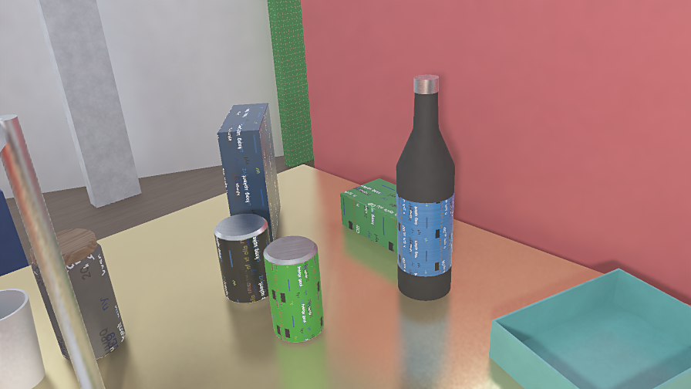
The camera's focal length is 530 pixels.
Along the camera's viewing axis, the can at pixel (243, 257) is 708 millimeters out.
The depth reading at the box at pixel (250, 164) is 817 millimeters.
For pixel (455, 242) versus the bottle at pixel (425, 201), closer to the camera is the bottle at pixel (425, 201).
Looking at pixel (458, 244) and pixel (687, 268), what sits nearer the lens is pixel (687, 268).
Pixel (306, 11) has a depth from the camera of 1115 millimeters.
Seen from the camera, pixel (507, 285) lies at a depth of 751 millimeters.
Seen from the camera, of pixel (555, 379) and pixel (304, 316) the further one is pixel (304, 316).
